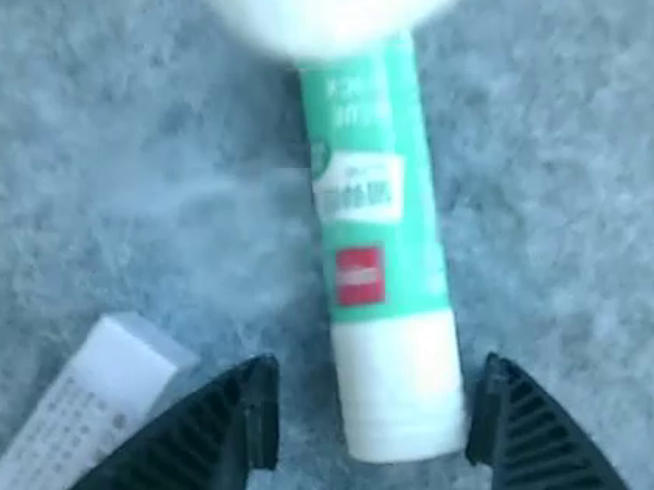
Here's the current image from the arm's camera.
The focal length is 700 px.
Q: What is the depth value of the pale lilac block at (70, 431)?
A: 12.6 cm
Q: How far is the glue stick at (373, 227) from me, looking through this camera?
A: 12.6 cm
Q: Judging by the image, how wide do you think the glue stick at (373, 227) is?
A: 2.1 cm
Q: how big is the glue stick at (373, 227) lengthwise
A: 7.3 cm
